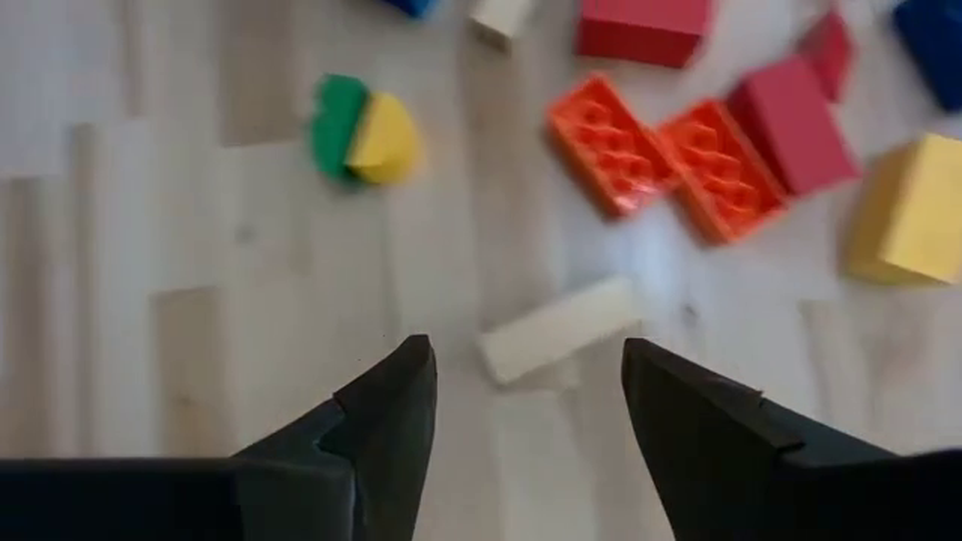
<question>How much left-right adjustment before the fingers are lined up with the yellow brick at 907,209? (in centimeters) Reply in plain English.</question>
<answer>The TCP must translate sideways to align with the yellow brick at 907,209, by 16.9 centimeters right.</answer>
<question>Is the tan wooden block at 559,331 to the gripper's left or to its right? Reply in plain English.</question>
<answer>Relative to the gripper, the tan wooden block at 559,331 is on the right.</answer>
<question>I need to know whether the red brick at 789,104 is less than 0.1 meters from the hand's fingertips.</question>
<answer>nope</answer>
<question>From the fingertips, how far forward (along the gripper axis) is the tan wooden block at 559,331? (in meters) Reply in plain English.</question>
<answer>Along where the gripper points, the separation between its tips and the tan wooden block at 559,331 is 0.111 meters.</answer>
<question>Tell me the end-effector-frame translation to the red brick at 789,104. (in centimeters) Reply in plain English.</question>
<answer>In the gripper's own frame, the offset from the fingertips to the red brick at 789,104 is 12.4 centimeters right, 5.1 centimeters up and 13.5 centimeters forward.</answer>
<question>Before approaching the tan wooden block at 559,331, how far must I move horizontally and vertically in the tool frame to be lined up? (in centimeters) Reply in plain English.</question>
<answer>In the gripper frame, pointing the fingers straight at the tan wooden block at 559,331 calls for a shift of 2.2 centimeters right and 5.0 centimeters down.</answer>
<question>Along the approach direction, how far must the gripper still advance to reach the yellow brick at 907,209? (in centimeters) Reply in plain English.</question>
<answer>The gripper's remaining advance to be level with the yellow brick at 907,209 is 11.0 centimeters.</answer>
